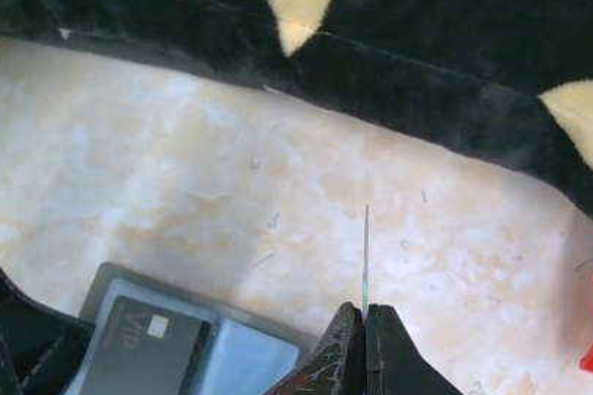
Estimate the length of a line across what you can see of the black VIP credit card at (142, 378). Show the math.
Real span ≈ 5.5 cm
Edges: (88, 361), (186, 392)
Span in the image = √((186 − 88)² + (392 − 361)²) = 103 px
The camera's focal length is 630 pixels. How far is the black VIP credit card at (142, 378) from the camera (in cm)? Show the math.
Depth = focal length × real span / span in the image = 630 × 5.5 / 103 = 33.6 cm
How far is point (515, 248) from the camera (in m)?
0.37
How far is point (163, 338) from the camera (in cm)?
34.9
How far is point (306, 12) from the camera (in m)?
0.30
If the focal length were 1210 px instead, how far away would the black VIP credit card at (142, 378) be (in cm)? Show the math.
Depth = focal length × real span / span in the image = 1210 × 5.5 / 103 = 64.6 cm
